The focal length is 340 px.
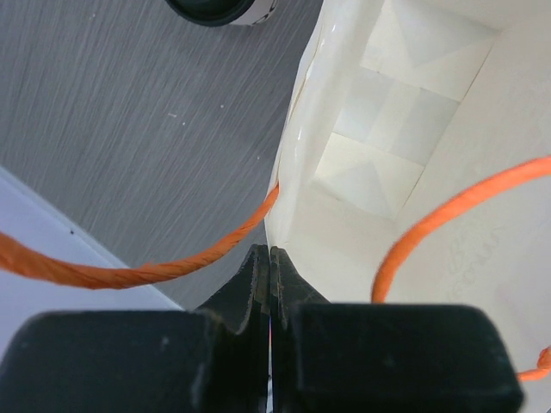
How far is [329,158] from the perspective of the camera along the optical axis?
0.375 meters

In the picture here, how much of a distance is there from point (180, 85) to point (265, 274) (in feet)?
1.155

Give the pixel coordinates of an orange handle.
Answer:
(166, 267)

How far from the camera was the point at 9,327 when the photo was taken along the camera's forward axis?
0.420m

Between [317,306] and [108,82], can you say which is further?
[108,82]

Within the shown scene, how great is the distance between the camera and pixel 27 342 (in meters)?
0.032

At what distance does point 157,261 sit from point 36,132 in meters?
0.251

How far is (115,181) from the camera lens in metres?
0.468

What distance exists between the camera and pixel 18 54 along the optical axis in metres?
0.438

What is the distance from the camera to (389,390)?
0.097ft

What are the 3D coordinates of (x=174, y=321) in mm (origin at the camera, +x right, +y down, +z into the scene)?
(-10, 11, 33)

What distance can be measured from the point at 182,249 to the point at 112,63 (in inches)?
10.02

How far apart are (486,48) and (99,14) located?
16.42 inches

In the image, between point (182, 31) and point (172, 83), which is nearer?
point (182, 31)

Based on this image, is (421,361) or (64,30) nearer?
(421,361)

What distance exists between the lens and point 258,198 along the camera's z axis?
0.423m

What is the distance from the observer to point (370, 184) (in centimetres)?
38.2

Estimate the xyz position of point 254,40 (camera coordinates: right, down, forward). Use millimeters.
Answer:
(-23, -179, 359)
